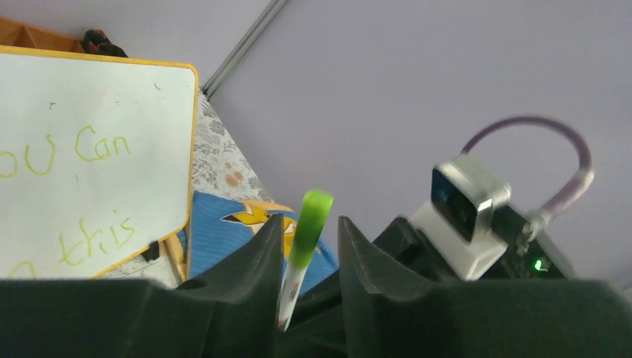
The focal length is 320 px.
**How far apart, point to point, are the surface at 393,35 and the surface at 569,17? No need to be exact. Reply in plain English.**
Roughly 344 mm.

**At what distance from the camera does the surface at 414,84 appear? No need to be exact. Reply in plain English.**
762 mm.

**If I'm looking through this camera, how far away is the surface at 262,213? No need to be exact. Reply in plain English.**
761 mm from the camera.

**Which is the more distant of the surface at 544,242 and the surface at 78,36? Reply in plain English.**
It would be the surface at 78,36.

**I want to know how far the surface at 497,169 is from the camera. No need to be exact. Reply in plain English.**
I'd estimate 704 mm.

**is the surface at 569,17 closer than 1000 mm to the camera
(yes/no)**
Yes.

